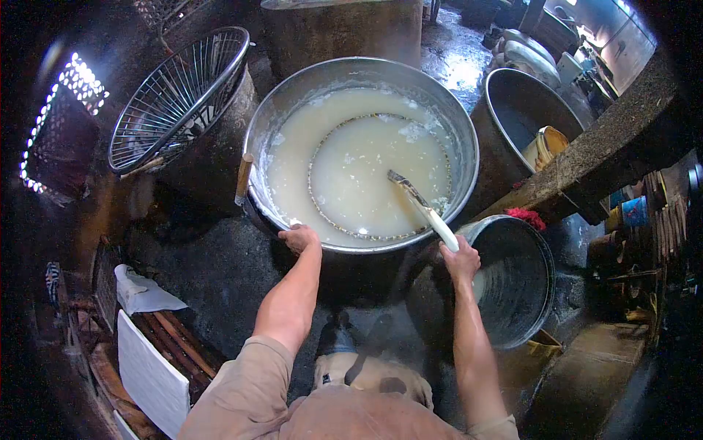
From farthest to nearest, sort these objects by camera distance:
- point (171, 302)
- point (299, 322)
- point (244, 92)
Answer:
point (171, 302) → point (244, 92) → point (299, 322)

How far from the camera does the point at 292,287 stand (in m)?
0.36

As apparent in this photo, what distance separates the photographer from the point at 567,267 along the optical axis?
1.23 meters

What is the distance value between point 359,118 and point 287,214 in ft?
1.58

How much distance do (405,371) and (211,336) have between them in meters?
1.06

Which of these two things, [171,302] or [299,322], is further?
[171,302]

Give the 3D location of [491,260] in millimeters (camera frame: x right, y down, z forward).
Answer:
(730, 213, 1083)

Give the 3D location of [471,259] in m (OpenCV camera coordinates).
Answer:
(0.260, 0.085, 0.475)

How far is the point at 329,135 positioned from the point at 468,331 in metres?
0.81

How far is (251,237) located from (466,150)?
1305 mm

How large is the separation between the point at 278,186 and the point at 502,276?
1.12 meters

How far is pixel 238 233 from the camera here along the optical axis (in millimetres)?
1321

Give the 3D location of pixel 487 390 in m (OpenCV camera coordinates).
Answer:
(0.212, 0.278, 0.250)

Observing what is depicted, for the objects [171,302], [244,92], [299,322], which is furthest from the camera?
[171,302]

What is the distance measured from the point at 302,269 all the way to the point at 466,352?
353 millimetres

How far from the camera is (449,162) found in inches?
31.57

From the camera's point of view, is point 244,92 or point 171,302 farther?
point 171,302

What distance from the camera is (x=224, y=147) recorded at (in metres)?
0.84

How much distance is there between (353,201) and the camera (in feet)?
2.55

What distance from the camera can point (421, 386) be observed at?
466 mm

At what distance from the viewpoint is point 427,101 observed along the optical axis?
82.7 centimetres

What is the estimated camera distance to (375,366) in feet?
1.66

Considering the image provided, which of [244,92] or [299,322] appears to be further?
[244,92]
